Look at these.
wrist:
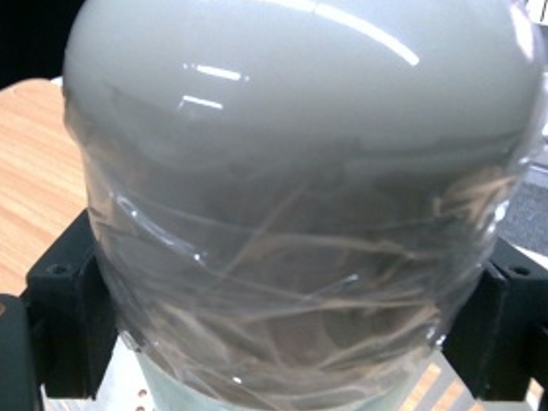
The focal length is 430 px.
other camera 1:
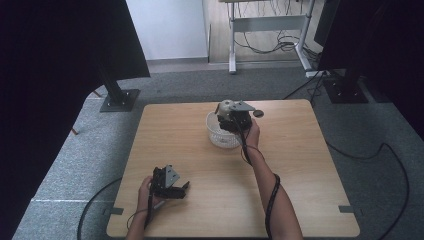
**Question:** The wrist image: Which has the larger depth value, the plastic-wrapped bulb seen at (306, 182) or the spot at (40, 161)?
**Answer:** The spot at (40, 161).

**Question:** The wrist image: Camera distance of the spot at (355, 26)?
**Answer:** 5.1cm.

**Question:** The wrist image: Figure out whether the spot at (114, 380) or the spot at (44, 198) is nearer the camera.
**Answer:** The spot at (114, 380).

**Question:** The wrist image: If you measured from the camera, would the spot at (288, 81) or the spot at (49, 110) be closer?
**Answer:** The spot at (288, 81).

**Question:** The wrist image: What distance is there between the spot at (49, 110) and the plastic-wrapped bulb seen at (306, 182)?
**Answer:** 42.9cm.

